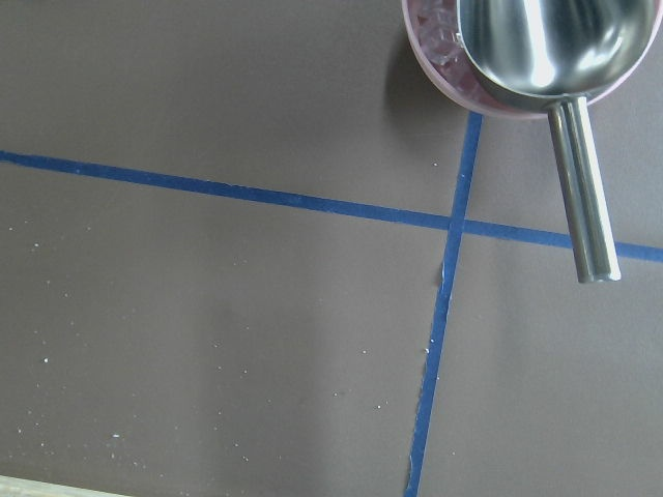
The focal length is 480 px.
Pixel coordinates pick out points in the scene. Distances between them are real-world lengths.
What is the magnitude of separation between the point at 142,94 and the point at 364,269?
0.21 metres

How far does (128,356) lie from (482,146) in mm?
308

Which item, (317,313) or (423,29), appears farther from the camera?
(317,313)

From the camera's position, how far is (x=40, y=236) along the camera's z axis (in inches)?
14.47

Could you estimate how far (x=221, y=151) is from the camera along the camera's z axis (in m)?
0.36

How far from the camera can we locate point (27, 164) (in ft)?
1.20

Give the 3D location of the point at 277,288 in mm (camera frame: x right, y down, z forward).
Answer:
(-42, 31, 359)

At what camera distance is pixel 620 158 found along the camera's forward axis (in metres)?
0.34

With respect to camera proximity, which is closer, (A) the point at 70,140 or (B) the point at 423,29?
(B) the point at 423,29

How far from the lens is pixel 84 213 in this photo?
0.36 m

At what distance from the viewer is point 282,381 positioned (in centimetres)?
36.2

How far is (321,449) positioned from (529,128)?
0.28 m

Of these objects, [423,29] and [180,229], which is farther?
[180,229]

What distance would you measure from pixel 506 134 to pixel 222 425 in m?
0.30

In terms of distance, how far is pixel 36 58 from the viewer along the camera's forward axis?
1.185 ft

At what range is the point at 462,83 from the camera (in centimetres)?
27.8

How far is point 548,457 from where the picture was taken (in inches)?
13.87

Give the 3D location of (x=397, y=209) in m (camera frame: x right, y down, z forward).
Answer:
(0.047, -0.027, 0.350)

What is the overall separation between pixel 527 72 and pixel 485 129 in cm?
8.4

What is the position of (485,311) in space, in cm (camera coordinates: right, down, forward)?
(11.1, 4.7, 35.0)

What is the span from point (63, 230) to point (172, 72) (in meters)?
0.15
